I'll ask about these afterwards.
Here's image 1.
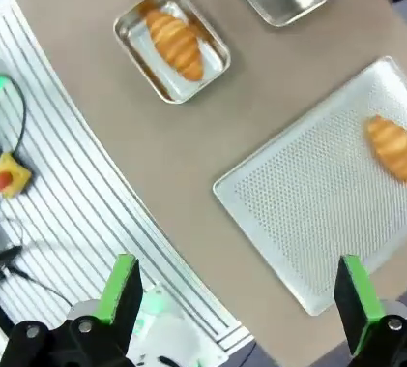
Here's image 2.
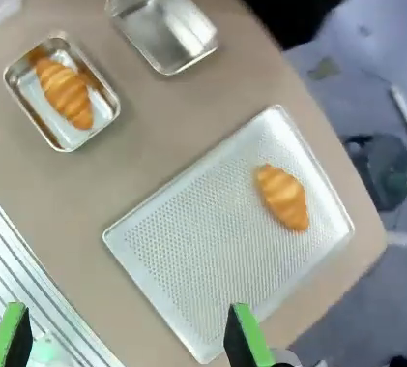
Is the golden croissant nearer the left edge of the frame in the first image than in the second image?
no
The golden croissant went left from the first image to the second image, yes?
yes
